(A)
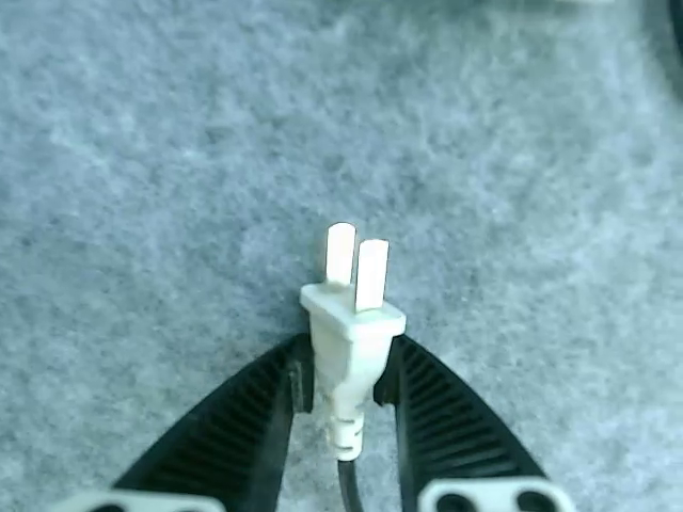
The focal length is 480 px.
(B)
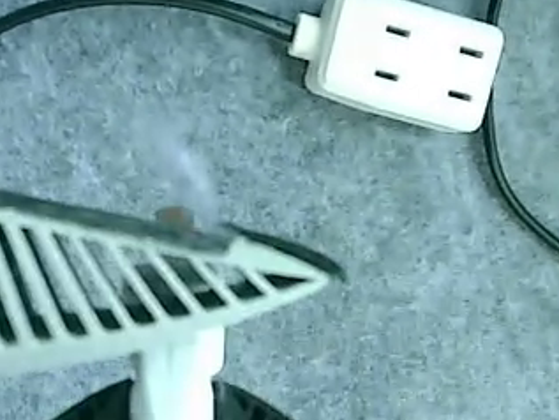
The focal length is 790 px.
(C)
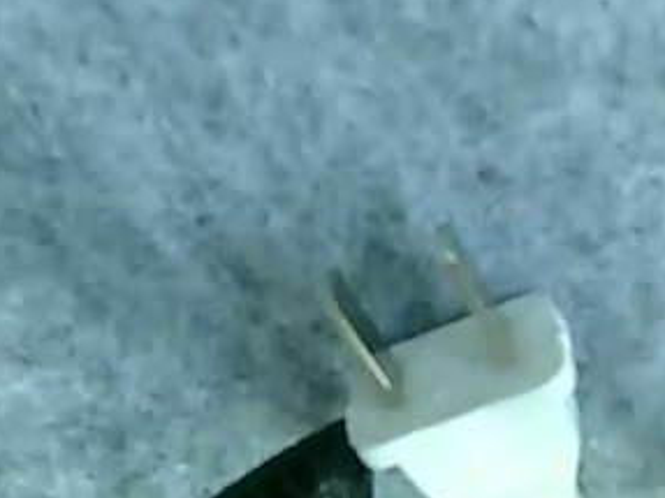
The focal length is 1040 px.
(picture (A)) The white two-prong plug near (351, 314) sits 10.4 centimetres from the camera.
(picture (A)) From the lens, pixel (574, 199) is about 10.5 centimetres away.
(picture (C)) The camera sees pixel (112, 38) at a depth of 10.3 centimetres.
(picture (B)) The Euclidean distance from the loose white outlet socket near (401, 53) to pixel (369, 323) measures 8.6 centimetres.
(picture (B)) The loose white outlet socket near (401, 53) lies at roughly 22.3 centimetres from the camera.
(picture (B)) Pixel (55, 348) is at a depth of 9.3 centimetres.
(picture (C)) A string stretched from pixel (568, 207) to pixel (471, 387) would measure 2.1 centimetres.
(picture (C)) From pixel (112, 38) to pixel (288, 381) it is 4.1 centimetres.
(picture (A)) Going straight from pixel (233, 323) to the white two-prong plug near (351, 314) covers 3.1 centimetres.
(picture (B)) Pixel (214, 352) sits 10.9 centimetres from the camera.
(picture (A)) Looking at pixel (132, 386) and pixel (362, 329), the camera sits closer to pixel (362, 329).
